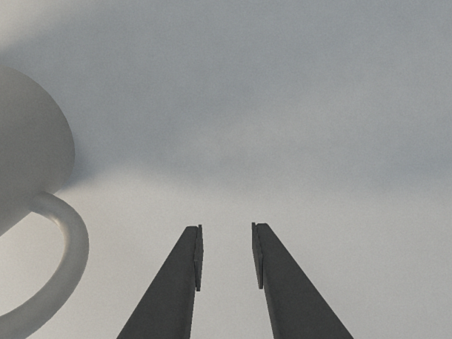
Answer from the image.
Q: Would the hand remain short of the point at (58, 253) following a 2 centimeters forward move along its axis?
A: Yes.
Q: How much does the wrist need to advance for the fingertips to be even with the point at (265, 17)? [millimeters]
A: 15 millimeters from the fingertips.
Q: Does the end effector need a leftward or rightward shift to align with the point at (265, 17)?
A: The point at (265, 17)? right.
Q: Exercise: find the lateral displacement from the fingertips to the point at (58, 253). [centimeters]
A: Maybe 10 centimeters left.
